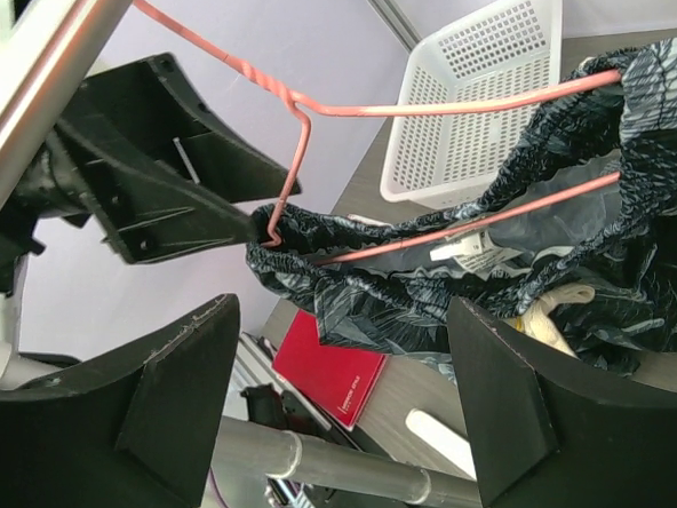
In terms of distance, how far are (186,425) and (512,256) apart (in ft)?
0.80

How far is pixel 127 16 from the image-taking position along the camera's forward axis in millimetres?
675

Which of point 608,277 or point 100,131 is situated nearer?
point 100,131

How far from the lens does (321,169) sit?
3.057 ft

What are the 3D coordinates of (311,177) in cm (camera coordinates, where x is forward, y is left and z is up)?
(92.3, 5.5, 15.6)

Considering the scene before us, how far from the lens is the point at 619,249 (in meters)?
0.24

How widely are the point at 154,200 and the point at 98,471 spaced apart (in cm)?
19.7

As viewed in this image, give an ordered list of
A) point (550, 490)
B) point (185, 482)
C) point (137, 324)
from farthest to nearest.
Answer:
point (137, 324) > point (185, 482) > point (550, 490)

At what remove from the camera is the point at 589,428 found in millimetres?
60

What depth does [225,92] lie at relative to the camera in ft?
2.58

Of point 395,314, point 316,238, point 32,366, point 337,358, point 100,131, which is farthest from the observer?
point 337,358

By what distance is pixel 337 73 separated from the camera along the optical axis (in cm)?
89.6

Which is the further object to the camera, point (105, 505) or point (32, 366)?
point (32, 366)

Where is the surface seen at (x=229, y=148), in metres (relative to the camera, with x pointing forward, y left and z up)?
(0.275, 0.067, 0.065)

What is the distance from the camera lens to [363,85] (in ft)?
3.07

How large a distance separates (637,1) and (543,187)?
22.60 inches

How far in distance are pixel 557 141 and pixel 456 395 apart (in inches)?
18.11

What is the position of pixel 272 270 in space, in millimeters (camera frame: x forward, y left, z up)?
(356, 52, -13)

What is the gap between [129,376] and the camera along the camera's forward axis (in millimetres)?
78

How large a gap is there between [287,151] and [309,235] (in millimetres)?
585

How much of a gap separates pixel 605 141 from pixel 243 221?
0.17 meters

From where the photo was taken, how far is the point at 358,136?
0.96 meters
